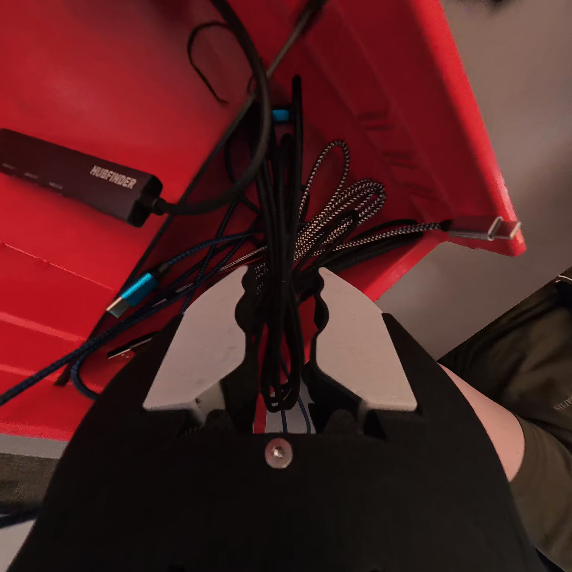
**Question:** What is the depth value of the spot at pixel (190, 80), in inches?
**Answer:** roughly 5.2in

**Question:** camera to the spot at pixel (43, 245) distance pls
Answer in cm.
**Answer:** roughly 15.7cm

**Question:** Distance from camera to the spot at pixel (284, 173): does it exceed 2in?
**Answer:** yes

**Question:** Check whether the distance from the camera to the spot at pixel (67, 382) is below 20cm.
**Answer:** yes

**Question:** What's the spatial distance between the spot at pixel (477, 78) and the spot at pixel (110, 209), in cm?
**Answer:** roughly 24.3cm

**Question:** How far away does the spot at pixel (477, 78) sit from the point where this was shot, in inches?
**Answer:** roughly 6.5in

